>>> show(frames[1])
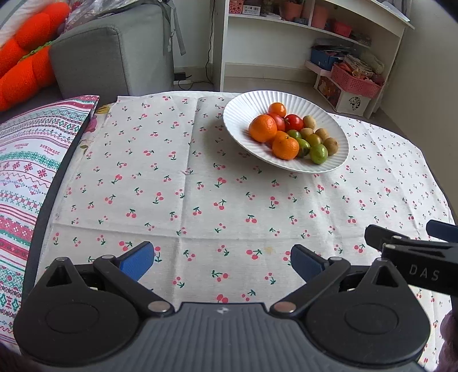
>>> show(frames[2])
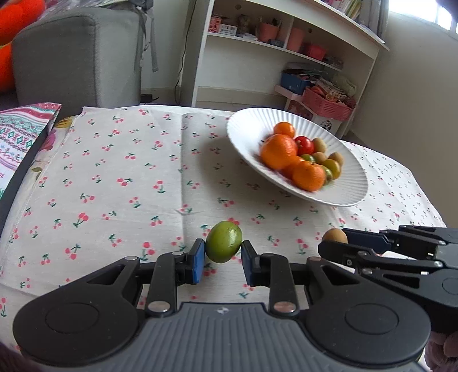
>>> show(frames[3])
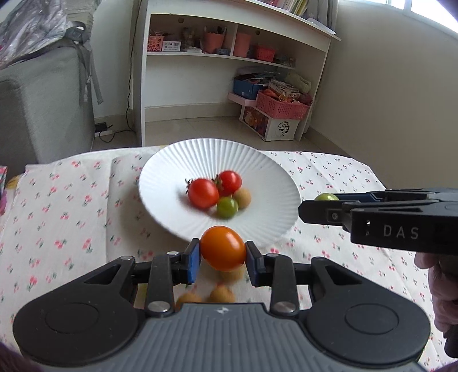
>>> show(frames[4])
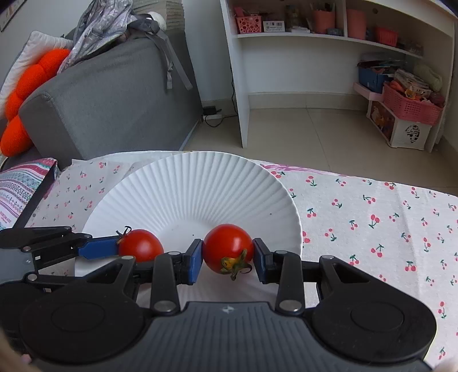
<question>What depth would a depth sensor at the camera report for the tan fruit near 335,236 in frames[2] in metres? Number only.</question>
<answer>0.167</answer>
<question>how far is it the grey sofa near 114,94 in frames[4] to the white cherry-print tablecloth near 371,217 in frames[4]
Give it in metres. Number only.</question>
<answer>0.570</answer>
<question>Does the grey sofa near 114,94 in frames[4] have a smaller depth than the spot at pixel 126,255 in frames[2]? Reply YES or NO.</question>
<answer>NO</answer>
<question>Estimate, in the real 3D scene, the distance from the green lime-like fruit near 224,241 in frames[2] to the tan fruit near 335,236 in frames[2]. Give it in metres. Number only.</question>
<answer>0.100</answer>
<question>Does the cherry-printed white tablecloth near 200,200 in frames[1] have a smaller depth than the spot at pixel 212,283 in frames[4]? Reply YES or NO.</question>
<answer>NO</answer>
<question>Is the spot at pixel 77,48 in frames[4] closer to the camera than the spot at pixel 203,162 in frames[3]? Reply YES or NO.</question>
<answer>NO</answer>
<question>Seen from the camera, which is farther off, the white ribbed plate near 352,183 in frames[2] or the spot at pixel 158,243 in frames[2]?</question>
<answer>white ribbed plate near 352,183 in frames[2]</answer>
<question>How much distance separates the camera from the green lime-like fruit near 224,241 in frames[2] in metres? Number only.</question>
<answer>0.146</answer>
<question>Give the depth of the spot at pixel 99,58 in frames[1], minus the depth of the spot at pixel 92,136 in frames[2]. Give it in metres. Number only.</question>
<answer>0.049</answer>
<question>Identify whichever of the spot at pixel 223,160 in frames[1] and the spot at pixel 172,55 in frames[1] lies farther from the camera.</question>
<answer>spot at pixel 172,55 in frames[1]</answer>
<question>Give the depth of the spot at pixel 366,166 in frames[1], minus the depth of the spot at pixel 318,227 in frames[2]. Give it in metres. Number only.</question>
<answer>0.111</answer>
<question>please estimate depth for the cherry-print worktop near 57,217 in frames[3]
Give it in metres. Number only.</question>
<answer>0.228</answer>
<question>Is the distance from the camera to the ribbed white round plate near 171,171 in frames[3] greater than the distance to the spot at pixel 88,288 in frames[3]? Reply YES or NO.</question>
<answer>YES</answer>
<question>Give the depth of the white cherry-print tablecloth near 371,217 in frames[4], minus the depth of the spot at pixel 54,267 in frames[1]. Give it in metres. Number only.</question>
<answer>0.123</answer>
